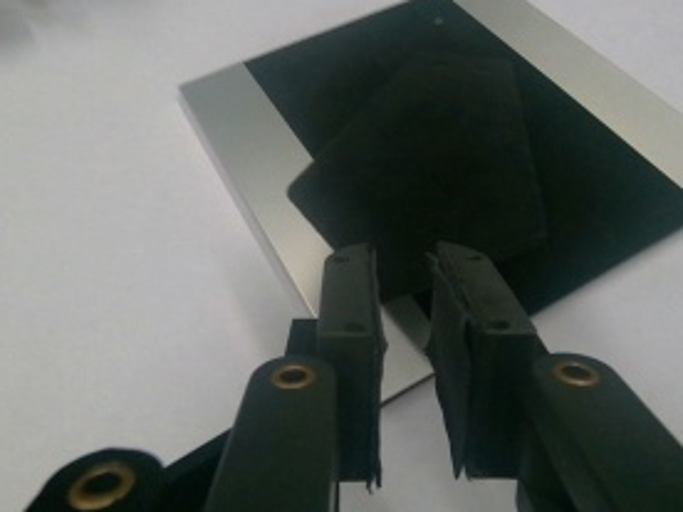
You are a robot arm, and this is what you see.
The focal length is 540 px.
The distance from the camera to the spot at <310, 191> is 19 cm.
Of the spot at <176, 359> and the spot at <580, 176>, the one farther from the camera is the spot at <580, 176>.
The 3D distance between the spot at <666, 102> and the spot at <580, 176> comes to 6 cm.
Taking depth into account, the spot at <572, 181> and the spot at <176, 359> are 14 cm apart.
